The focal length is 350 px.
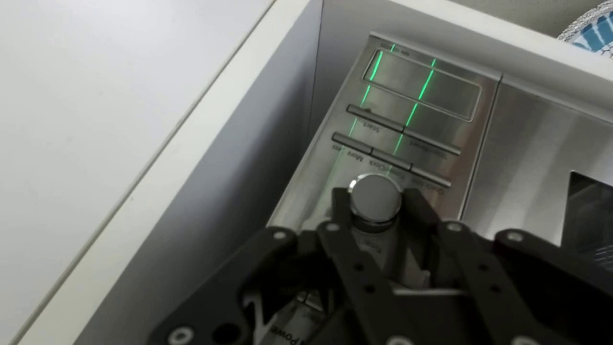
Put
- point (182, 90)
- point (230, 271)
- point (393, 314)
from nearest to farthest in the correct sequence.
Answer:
point (393, 314)
point (230, 271)
point (182, 90)

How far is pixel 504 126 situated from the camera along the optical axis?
21.1 centimetres

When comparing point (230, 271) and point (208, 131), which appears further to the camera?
point (208, 131)

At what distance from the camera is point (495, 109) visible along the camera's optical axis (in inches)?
8.52

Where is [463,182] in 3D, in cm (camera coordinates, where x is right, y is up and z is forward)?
(8.5, -0.4, 19.3)

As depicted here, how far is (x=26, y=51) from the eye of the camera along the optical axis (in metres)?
0.20

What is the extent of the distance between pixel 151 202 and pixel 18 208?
58mm

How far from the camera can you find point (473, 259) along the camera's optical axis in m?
0.10

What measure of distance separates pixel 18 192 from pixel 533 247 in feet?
0.70

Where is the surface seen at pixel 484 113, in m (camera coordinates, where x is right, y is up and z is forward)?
(0.107, 0.037, 0.214)

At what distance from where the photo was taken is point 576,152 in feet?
0.68

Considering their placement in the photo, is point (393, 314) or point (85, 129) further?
point (85, 129)

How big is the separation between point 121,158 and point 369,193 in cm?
12.4

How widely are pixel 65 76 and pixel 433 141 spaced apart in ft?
0.69

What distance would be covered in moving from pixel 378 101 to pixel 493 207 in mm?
88

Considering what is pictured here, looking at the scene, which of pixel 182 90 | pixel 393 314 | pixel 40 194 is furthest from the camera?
pixel 182 90

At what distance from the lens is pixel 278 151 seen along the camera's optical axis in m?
0.31

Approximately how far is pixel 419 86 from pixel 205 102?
0.427ft

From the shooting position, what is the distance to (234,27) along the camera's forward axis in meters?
0.22

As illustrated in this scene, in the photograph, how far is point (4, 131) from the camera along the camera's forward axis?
0.580ft

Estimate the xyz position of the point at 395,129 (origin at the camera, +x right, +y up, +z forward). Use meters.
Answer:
(0.051, 0.026, 0.206)

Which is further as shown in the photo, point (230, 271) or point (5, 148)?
point (5, 148)

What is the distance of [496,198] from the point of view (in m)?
0.19
